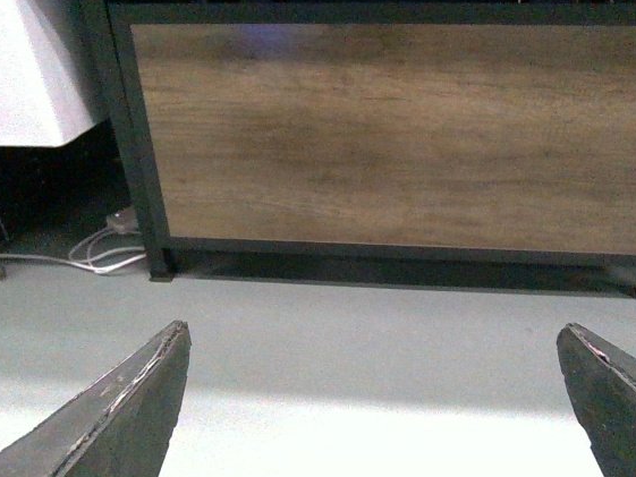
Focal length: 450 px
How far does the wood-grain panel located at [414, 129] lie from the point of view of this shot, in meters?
0.731 meters
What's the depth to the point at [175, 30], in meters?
0.693 meters
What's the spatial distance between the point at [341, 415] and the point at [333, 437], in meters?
0.039 meters
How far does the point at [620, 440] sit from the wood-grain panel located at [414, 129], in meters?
0.694 meters
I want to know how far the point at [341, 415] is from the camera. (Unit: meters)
0.685 meters
